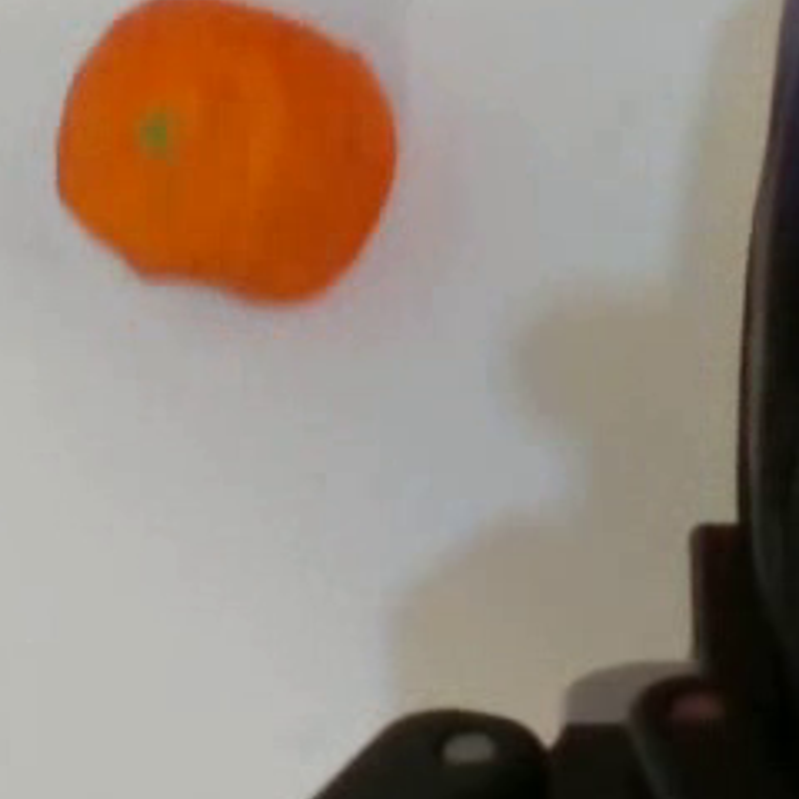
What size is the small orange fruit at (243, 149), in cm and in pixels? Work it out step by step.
Physical size ~ 6.7 cm
Opposite edges: (63, 108), (390, 184)
Size in the image = sqrt((390 - 63)**2 + (184 - 108)**2) = 336 px
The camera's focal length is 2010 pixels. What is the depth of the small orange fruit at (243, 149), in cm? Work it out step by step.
Depth = focal length * physical size / size in the image = 2010 * 6.7 / 336 = 40.1 cm
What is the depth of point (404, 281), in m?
0.419
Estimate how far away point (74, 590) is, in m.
0.431
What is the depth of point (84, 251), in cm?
43.9
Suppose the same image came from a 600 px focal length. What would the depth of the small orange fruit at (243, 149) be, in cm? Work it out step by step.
Depth = focal length * physical size / size in the image = 600 * 6.7 / 336 = 12.0 cm
